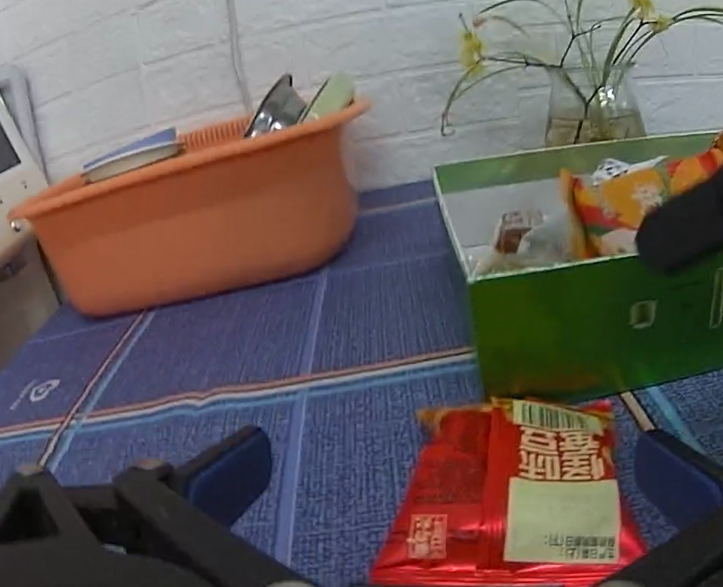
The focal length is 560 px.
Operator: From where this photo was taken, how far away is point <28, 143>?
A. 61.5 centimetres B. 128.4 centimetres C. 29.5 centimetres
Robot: A
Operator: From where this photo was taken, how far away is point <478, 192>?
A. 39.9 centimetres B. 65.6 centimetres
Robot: A
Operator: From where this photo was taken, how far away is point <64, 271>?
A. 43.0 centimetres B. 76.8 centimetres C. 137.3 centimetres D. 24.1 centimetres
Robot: A
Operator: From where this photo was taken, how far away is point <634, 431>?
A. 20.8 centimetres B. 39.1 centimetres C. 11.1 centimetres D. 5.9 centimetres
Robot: A
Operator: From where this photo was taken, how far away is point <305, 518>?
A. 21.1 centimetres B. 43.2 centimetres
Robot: A
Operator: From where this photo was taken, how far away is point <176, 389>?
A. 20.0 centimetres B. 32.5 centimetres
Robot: B
